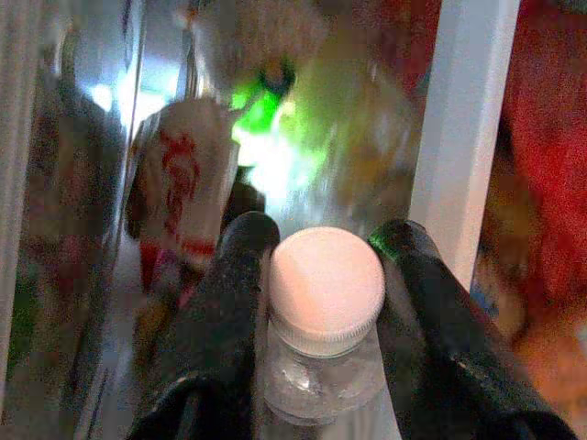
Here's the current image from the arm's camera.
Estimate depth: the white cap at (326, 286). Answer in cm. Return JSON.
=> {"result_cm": 8.2}
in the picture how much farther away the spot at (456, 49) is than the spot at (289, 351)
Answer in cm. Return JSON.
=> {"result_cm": 4.6}
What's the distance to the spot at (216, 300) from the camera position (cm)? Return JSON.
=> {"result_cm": 6.5}
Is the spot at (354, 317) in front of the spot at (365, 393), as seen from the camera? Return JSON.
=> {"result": true}
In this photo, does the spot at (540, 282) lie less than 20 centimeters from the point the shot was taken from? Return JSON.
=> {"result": false}
